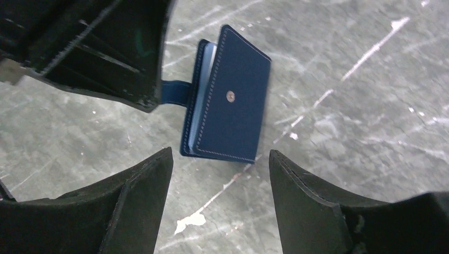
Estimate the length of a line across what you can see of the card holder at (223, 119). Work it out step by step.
Physical size ≈ 10.4 cm
Edge pixels: (204, 157), (224, 25)
Size in the image = sqrt((224 - 204)^2 + (157 - 25)^2) = 134 px
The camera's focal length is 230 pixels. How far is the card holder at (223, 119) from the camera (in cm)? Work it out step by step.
Depth = focal length * physical size / size in the image = 230 * 10.4 / 134 = 17.9 cm
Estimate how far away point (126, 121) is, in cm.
23.8
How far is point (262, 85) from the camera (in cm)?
22.2
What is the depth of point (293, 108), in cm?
23.4
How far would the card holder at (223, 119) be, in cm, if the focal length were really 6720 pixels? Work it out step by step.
Depth = focal length * physical size / size in the image = 6720 * 10.4 / 134 = 521.6 cm
